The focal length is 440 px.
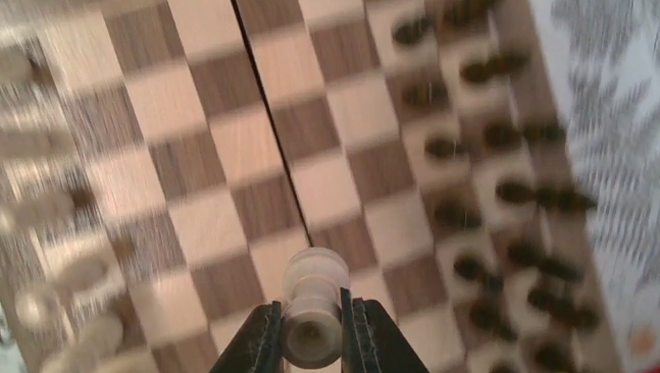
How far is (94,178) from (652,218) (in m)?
0.315

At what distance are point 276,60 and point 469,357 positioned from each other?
180 millimetres

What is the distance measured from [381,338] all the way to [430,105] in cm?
16.6

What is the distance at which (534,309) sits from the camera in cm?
23.9

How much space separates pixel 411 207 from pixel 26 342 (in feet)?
0.637

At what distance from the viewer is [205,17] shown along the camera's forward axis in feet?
0.645

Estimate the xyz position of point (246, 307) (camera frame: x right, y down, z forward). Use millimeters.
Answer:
(-41, 58, 212)

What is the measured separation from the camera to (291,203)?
21.1 cm

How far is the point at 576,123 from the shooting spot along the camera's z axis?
0.260 m

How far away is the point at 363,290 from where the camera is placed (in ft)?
0.724

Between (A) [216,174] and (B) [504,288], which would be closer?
(A) [216,174]

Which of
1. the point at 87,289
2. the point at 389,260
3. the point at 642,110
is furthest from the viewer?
the point at 642,110

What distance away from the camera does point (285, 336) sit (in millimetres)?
80

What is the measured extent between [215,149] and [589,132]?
21.5cm

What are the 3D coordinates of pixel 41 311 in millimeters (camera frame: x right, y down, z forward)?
(-104, 45, 153)

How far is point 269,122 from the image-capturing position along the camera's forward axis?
0.678 ft

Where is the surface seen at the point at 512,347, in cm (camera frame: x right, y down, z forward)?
(9.7, 8.5, 23.8)

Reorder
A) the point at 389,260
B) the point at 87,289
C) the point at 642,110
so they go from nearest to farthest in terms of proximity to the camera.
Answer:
the point at 87,289
the point at 389,260
the point at 642,110

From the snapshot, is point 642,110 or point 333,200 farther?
point 642,110

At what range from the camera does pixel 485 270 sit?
0.232 meters

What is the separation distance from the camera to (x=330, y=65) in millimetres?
209

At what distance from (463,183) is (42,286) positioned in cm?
19.1

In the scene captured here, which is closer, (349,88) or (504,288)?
(349,88)
